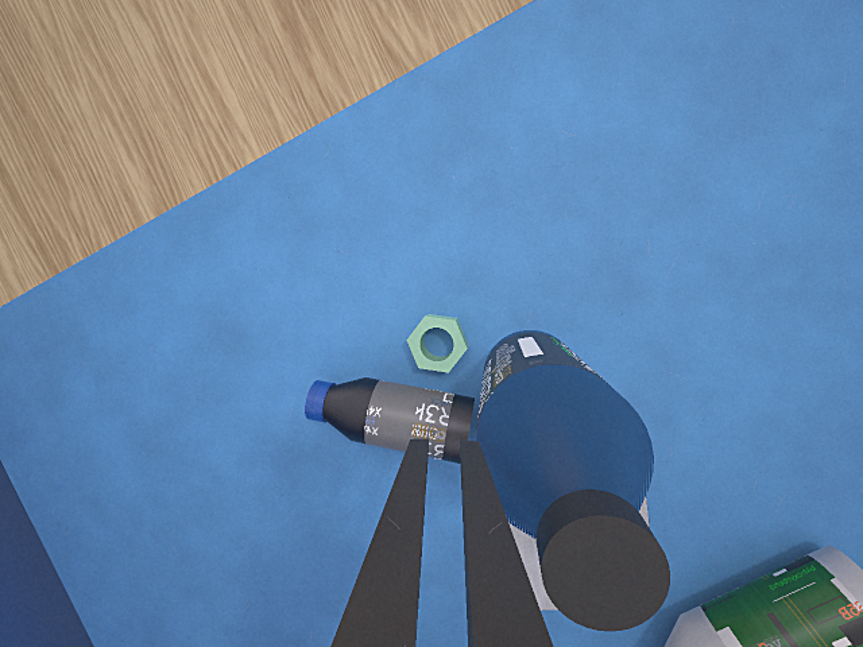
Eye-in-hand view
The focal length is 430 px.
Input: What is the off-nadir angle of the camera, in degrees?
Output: approximately 10 deg
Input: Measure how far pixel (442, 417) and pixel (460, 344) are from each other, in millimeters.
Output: approximately 53 millimetres
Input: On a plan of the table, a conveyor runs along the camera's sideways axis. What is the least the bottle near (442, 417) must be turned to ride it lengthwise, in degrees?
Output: approximately 9 deg
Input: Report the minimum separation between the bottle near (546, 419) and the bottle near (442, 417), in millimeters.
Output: approximately 8 millimetres
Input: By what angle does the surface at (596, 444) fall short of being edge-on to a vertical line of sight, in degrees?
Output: approximately 26 deg
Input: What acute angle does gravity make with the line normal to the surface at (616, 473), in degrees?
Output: approximately 64 deg
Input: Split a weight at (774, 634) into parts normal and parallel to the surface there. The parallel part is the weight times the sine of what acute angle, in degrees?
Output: approximately 49 deg
